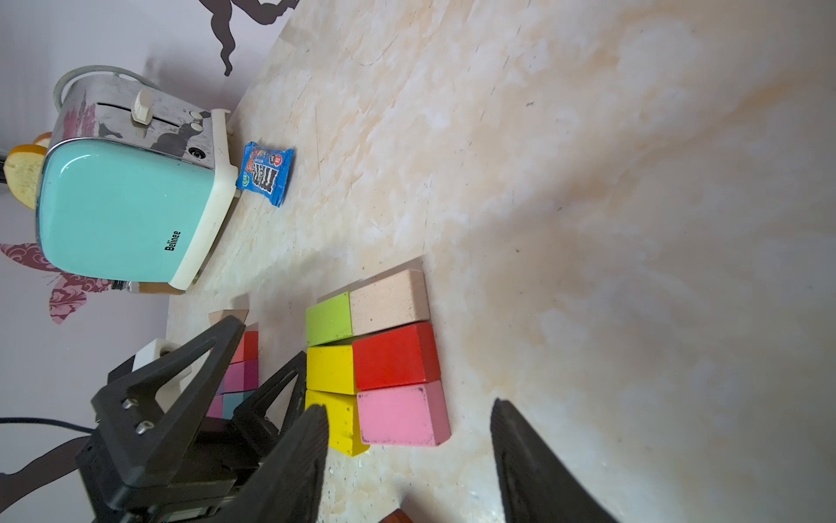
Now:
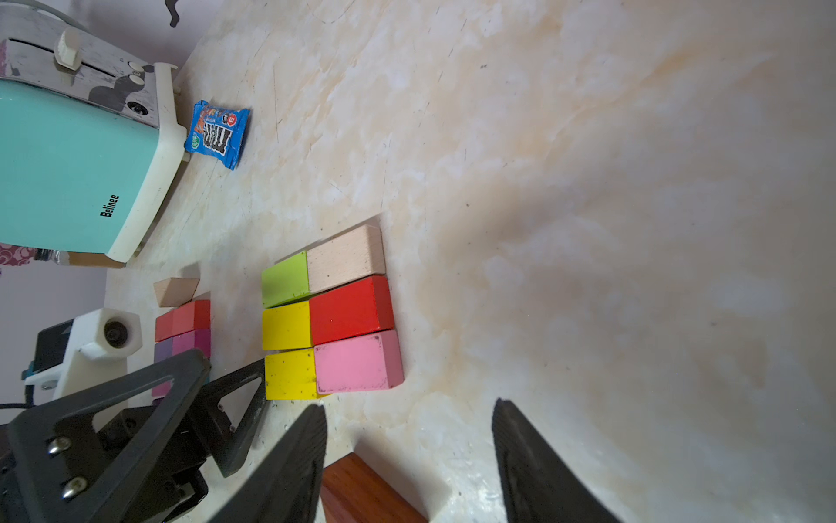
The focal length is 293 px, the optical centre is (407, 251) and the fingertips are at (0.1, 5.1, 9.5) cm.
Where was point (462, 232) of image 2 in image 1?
[513, 281]
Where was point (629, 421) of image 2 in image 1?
out of view
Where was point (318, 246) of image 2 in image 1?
[360, 287]
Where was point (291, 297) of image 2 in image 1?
[335, 338]
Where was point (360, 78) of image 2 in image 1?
[399, 118]
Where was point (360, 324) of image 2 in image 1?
[404, 373]
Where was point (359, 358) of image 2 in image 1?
[403, 410]
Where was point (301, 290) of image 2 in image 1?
[344, 331]
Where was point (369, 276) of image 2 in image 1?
[413, 323]
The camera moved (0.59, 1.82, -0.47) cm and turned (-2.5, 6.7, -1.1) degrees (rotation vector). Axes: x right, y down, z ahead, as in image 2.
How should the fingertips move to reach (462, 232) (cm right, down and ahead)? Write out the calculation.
Same point in image 1: (513, 281)
Lens distortion: small, but non-square pixels can throw off triangulation
Depth by eye ≈ 16.4 cm
Right of the camera = (x − centre x) × depth ÷ focal length = (462 − 407) × 16.4 ÷ 293 = 3.1 cm
Down from the camera = (y − centre y) × depth ÷ focal length = (232 − 251) × 16.4 ÷ 293 = -1.1 cm
Offset = (right, down, depth) − fingertips = (3.1, -1.1, 16.4) − (0.1, 5.1, 9.5) = (3.0, -6.2, 6.9) cm
Between the fingers? no
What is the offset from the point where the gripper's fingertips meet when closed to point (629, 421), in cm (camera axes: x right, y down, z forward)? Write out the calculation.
Same point in image 1: out of view, so can't triangulate
Depth by eye ≈ 11.4 cm
Right of the camera ≈ 8.7 cm
Down from the camera ≈ 6.2 cm
Offset = (right, down, depth) − fingertips = (8.7, 6.2, 11.4) − (0.1, 5.1, 9.5) = (8.6, 1.1, 1.9) cm
Between the fingers? no
